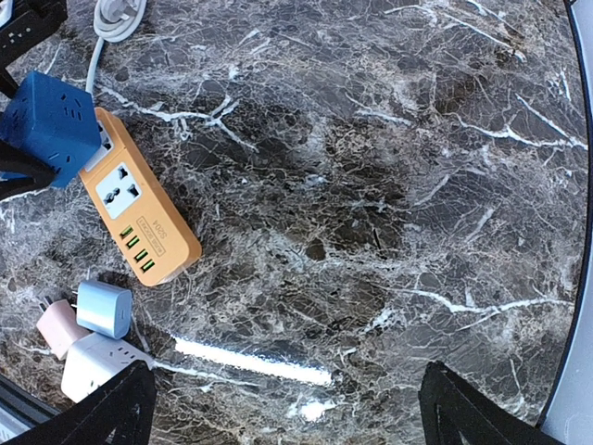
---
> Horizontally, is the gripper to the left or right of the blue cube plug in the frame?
right
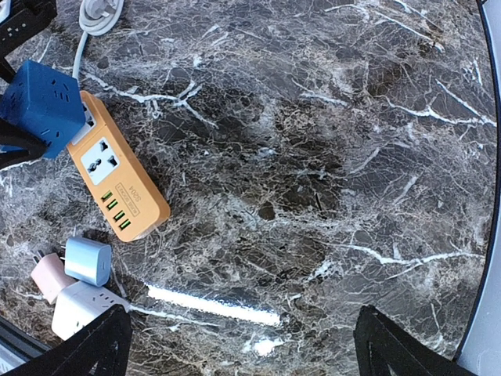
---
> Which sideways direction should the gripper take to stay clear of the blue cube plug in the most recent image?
right
